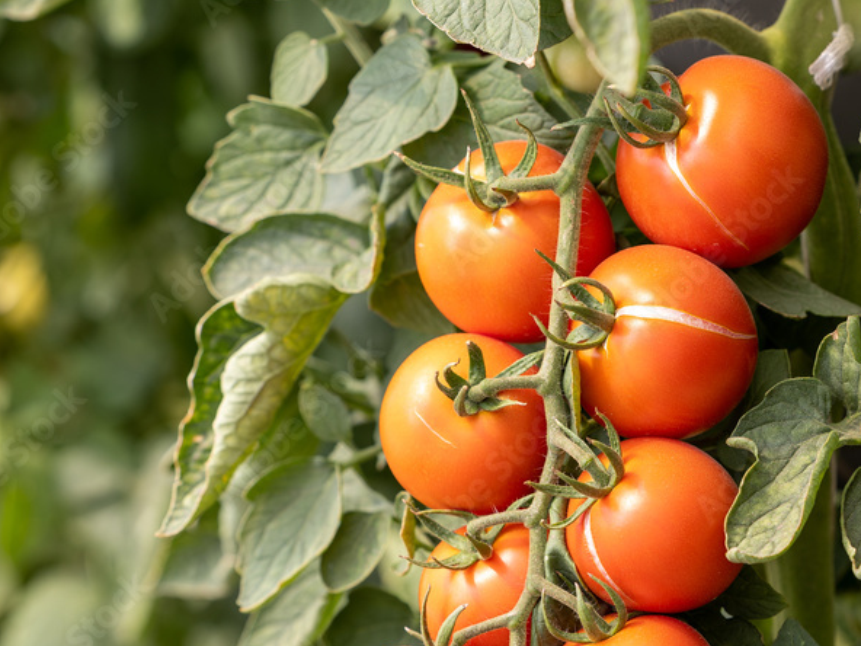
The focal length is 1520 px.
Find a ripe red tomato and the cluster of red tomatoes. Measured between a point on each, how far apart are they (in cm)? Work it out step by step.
Ripe red tomato: at (730, 165), depth ≈ 46.2 cm
Cluster of red tomatoes: at (615, 534), depth ≈ 44.4 cm
Difference across the image ≈ 11.7 cm
Depth difference = 46.2 − 44.4 = 1.8 cm
Total distance = √(difference across the image² + depth difference²) = √(11.7² + 1.8²) = 11.8 cm
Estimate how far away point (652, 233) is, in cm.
48.4
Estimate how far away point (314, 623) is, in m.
0.589
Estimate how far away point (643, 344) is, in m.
0.450
